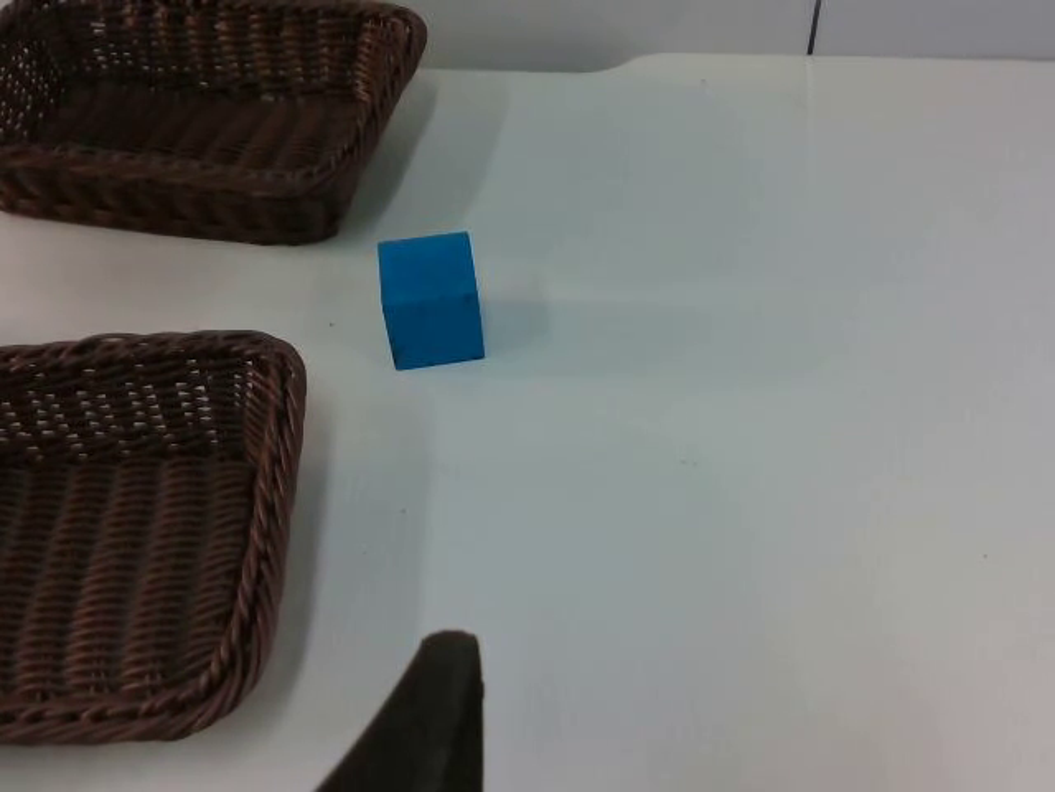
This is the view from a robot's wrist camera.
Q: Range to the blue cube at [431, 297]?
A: 0.500 meters
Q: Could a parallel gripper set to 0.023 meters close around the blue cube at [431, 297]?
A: no
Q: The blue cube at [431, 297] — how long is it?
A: 0.067 meters
